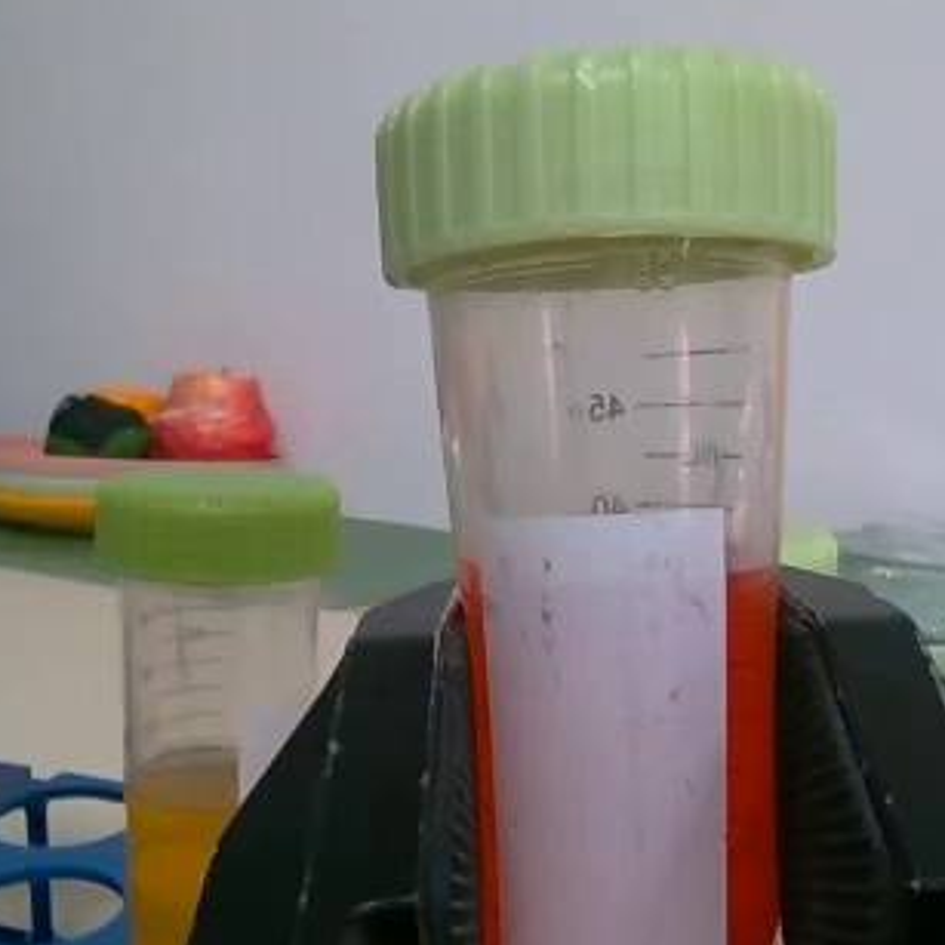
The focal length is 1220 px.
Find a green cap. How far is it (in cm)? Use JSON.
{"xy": [629, 143], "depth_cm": 7.0}
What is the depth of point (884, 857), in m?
0.07
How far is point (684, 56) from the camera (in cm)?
7.1
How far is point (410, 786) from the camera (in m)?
0.07
